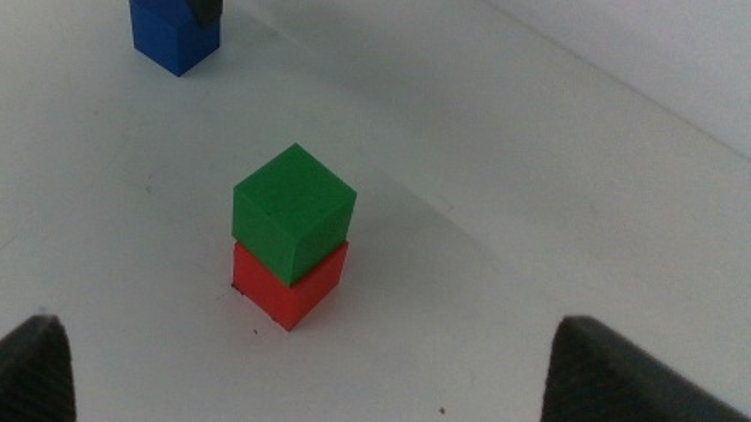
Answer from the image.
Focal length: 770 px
What is the fingertip distance to the small matte bright-red cube seen at (x=285, y=301)? [centimetres]
roughly 35.8 cm
Would the gripper still be short of the green cube seen at (x=292, y=201) after advancing 10 cm in the direction it points?
yep
